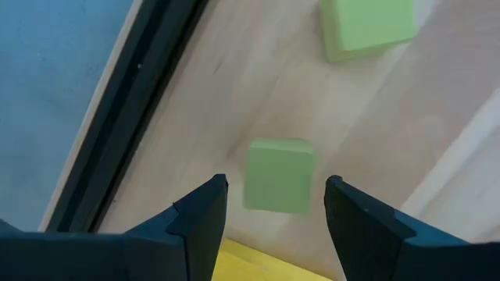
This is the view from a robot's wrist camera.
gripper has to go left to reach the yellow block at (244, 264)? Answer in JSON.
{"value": true}

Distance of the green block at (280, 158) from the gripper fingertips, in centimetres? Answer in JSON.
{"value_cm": 1.3}

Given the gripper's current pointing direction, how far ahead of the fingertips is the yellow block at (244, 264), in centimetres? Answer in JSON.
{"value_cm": 1.5}

